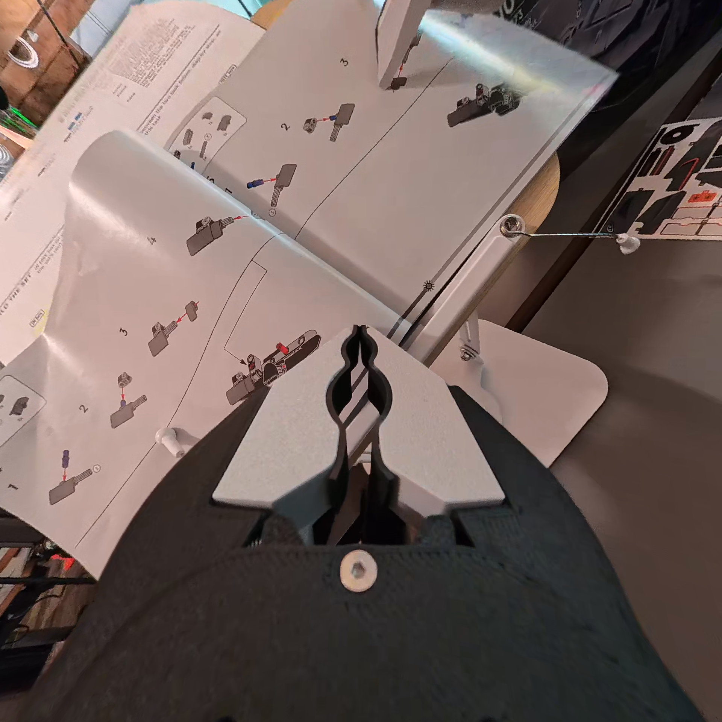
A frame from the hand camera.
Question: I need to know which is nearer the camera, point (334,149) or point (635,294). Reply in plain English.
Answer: Point (334,149), by the look of it.

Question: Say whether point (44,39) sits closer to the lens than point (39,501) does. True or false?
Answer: False.

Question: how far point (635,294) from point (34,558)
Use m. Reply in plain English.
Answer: Best guess: 2.385 meters.

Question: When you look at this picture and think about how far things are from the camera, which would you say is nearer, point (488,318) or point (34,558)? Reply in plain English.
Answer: Point (488,318), I think.

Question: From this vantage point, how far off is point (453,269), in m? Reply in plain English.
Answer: Depth: 0.172 meters.

